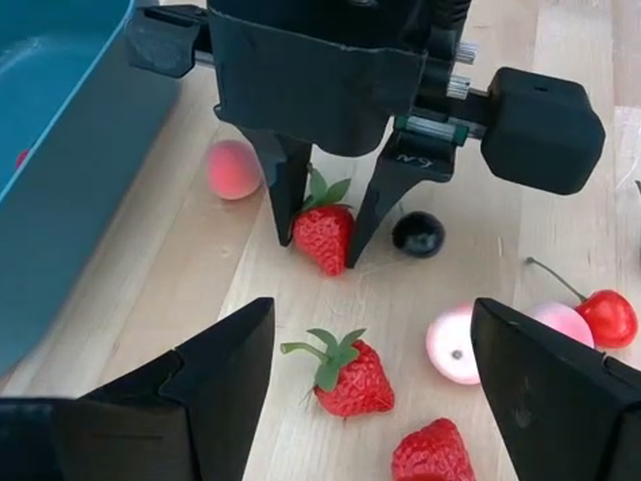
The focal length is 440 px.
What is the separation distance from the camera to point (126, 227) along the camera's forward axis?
0.257 meters

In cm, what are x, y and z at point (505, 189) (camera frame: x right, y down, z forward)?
(10.2, -2.8, 23.7)

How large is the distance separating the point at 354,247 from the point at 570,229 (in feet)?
0.373

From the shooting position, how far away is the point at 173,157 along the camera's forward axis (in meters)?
0.277

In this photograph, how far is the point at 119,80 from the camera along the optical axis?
9.00 inches

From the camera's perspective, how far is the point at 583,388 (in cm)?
6.2

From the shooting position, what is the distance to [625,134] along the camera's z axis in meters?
0.244

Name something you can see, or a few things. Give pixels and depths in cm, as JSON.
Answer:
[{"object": "dark berry", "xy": [417, 234], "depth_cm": 21.0}]

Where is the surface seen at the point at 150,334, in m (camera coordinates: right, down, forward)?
(-0.086, 0.048, 0.224)

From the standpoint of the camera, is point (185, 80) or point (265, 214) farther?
point (185, 80)

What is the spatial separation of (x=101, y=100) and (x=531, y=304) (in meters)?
0.233

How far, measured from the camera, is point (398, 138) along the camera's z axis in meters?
0.172

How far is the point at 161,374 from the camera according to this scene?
0.068 metres

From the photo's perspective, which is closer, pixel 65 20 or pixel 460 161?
pixel 460 161

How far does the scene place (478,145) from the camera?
25.3cm

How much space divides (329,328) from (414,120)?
105 mm

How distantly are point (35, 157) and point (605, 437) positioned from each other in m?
0.214
